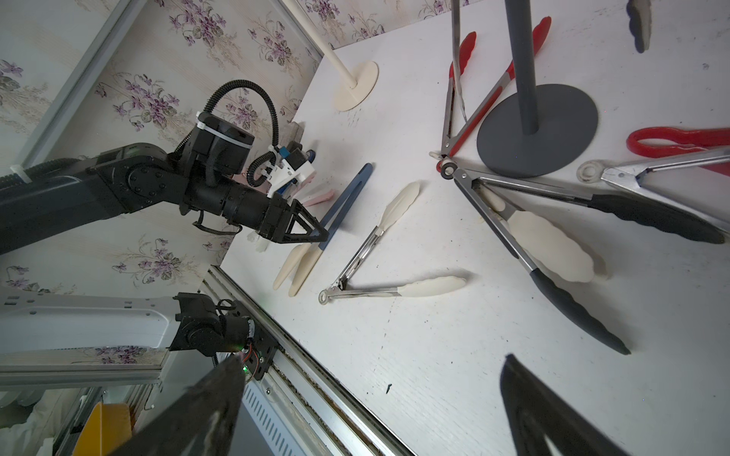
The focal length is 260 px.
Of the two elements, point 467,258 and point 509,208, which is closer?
point 509,208

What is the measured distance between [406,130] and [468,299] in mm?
314

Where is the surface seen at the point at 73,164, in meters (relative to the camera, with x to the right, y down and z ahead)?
(-0.328, -0.064, 0.285)

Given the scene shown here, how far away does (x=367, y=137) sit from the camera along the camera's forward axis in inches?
21.82

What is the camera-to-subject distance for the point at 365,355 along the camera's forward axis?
37.6 centimetres

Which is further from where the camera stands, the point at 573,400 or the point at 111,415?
the point at 111,415

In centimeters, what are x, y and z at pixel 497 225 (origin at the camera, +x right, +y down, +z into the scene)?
(15.0, -0.1, 29.6)

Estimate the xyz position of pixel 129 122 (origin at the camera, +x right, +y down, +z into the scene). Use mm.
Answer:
(-538, -219, 575)

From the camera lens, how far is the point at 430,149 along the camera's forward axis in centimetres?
44.5

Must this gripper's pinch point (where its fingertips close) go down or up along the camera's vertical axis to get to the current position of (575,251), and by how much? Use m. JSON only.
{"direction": "up", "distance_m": 0.028}

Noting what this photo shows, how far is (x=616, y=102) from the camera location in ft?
1.014

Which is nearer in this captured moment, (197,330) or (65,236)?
(197,330)

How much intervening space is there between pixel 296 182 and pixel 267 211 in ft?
0.264

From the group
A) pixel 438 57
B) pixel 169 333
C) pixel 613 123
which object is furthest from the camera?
pixel 438 57

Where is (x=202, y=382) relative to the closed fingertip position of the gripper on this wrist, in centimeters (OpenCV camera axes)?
(-5.2, -0.5, -1.6)

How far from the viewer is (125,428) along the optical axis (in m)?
0.651

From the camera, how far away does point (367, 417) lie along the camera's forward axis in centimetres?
34.6

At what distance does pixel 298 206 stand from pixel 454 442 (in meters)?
0.342

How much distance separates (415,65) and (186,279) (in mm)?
785

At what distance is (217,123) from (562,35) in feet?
1.662

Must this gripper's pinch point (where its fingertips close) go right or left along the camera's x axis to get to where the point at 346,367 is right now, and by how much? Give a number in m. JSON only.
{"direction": "left", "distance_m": 0.033}

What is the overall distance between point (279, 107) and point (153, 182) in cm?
58.4

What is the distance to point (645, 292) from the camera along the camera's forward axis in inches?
9.41

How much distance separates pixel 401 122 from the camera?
0.509 m

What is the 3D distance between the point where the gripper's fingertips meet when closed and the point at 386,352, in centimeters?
28.9

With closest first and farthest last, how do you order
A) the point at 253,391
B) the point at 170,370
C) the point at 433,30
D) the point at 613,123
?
the point at 613,123
the point at 253,391
the point at 433,30
the point at 170,370

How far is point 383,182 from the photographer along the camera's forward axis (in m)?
0.480
